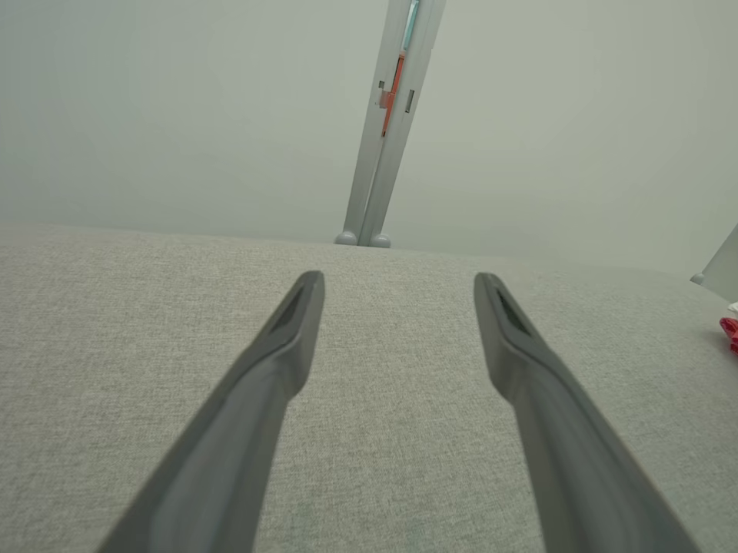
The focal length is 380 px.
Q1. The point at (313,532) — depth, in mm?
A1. 155 millimetres.

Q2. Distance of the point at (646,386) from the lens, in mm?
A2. Estimated at 281 millimetres.

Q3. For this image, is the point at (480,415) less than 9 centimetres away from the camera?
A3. No

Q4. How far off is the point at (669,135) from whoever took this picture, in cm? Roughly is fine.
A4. Estimated at 73 centimetres.

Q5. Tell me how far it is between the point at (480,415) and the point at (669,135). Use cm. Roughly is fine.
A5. It comes to 84 centimetres.

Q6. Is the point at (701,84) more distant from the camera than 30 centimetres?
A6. Yes

